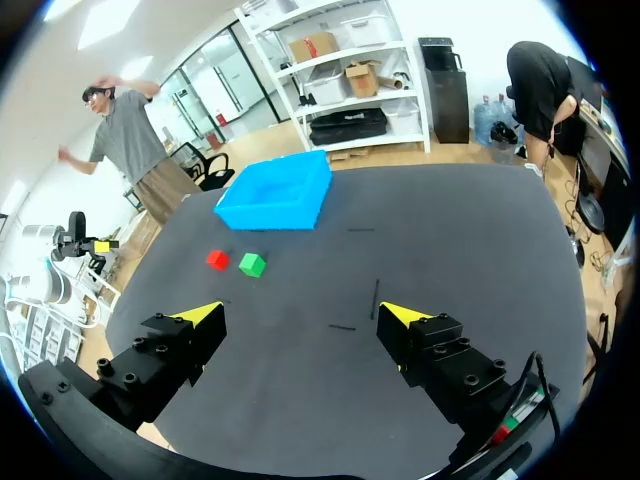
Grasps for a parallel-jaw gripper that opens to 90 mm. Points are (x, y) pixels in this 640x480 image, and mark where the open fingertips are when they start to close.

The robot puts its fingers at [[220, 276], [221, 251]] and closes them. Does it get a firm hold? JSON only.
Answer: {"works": true}

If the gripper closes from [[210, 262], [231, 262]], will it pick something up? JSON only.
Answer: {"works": true}

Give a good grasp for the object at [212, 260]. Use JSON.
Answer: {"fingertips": [[212, 272], [229, 252]]}

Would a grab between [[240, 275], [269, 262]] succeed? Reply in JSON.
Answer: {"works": true}

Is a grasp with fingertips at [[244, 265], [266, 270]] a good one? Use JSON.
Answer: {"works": true}

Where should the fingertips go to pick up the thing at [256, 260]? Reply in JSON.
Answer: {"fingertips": [[247, 283], [262, 253]]}

